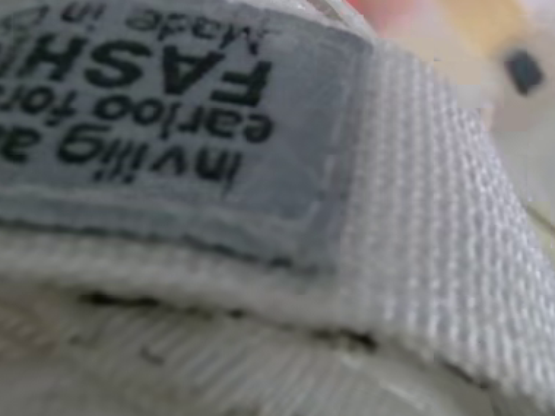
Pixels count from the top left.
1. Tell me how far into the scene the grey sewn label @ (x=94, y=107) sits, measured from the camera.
7.2 cm
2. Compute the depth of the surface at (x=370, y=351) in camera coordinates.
6.1 cm
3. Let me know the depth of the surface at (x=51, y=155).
6.9 cm
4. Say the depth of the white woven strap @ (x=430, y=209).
6.8 cm
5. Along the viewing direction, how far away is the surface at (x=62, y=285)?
6.5 cm
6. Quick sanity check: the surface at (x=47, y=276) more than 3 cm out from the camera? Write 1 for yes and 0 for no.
1
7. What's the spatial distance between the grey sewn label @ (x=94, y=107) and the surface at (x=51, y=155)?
0.8 cm
